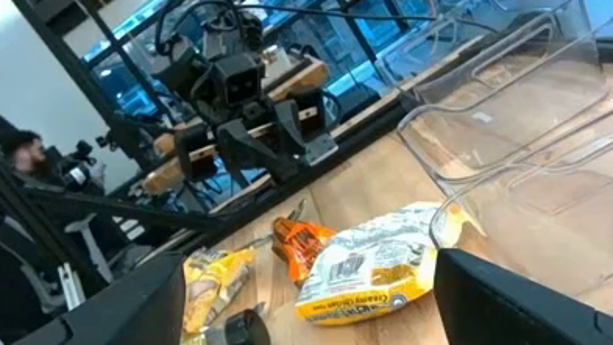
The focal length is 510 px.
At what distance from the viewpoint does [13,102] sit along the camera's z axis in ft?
11.544

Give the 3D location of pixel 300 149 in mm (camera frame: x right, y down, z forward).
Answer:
(-8, -25, 558)

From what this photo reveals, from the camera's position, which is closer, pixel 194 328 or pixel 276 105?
pixel 194 328

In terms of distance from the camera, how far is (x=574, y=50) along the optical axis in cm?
49.1

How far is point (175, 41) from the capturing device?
0.595 m

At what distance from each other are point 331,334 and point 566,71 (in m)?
0.329

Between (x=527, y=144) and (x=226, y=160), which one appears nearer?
(x=527, y=144)

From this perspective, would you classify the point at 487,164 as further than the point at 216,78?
No

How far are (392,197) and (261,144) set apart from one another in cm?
15.8

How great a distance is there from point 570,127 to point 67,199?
0.654 metres

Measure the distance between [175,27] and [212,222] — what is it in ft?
0.992

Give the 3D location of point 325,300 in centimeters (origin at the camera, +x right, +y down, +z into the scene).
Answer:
(1.4, 10.3, 40.9)

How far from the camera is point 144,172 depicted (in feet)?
6.173

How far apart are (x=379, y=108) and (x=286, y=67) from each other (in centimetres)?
95.5

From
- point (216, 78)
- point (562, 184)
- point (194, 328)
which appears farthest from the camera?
point (216, 78)

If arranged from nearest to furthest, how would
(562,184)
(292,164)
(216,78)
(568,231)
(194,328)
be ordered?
(568,231), (562,184), (194,328), (216,78), (292,164)

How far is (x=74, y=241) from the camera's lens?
30.46 inches

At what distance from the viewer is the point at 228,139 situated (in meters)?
0.556

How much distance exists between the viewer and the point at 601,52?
0.567m

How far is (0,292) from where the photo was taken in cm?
82.7

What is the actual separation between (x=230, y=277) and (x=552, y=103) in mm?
382

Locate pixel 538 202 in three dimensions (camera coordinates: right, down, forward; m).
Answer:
(0.186, 0.024, 0.419)

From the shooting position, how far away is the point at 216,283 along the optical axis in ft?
1.851
